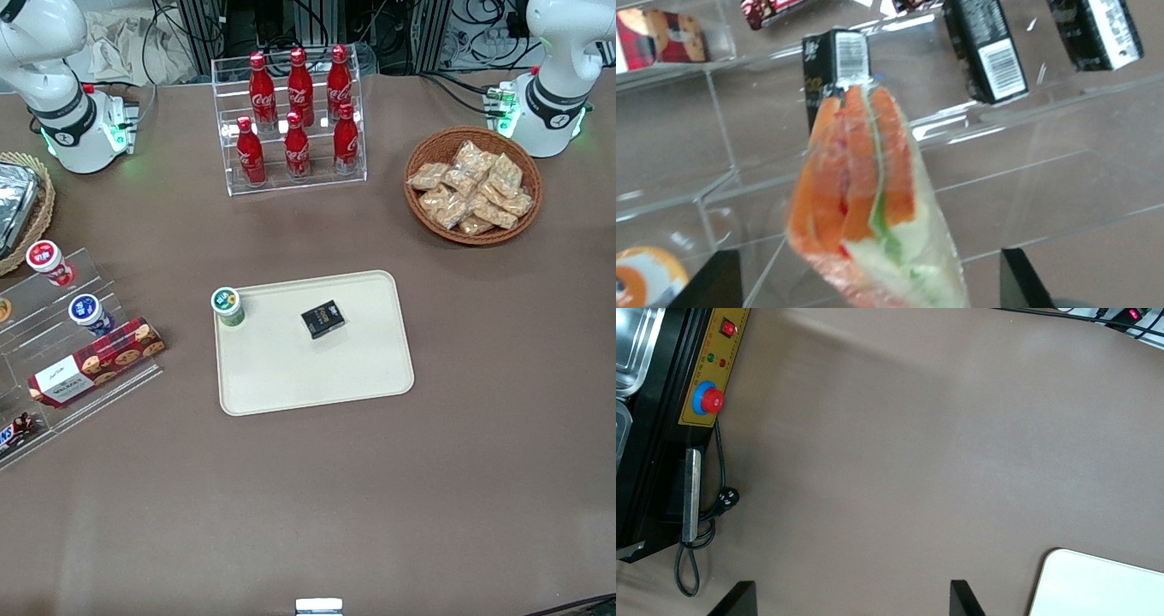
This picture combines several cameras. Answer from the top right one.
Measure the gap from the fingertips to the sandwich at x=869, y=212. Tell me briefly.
Distance from the fingertips to the sandwich at x=869, y=212: 0.6in.
